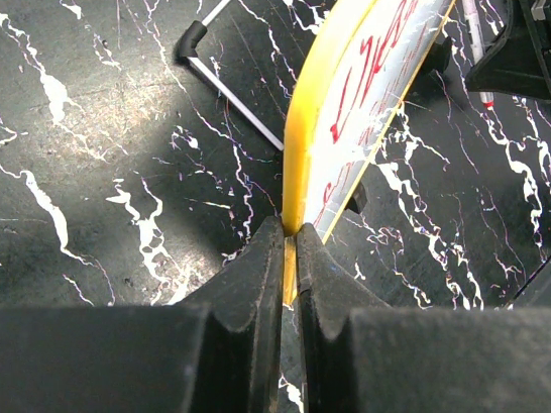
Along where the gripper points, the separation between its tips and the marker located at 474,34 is 9.3 in.
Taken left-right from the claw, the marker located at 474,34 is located 5.9 in right.
